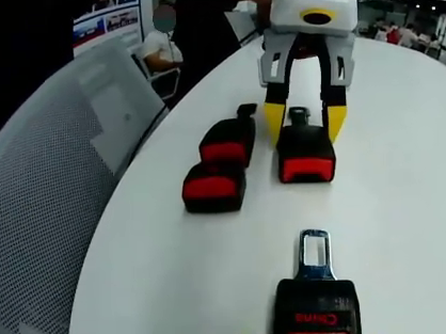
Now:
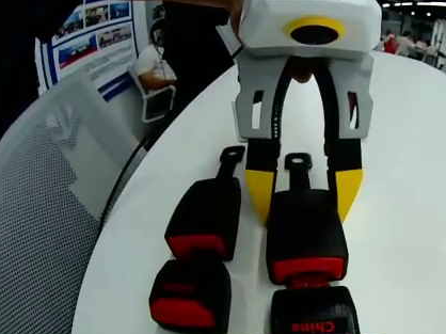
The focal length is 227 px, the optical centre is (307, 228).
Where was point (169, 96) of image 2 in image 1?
[173, 78]
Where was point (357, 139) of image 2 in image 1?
[343, 86]
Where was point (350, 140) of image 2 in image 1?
[338, 87]
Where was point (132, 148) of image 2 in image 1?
[159, 108]
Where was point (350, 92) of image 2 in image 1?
[339, 57]
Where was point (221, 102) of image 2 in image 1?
[233, 75]
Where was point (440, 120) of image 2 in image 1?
[425, 96]
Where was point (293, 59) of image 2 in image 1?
[301, 34]
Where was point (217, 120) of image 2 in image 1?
[231, 87]
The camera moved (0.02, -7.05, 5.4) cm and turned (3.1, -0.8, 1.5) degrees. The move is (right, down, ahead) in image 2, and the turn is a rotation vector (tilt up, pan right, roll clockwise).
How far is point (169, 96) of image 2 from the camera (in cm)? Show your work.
Same point in image 1: (173, 78)
Lens distortion: too large to triangulate
Depth ≈ 120.1 cm
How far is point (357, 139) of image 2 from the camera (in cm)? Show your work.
Same point in image 1: (343, 86)
Lens distortion: too large to triangulate
Depth ≈ 16.0 cm
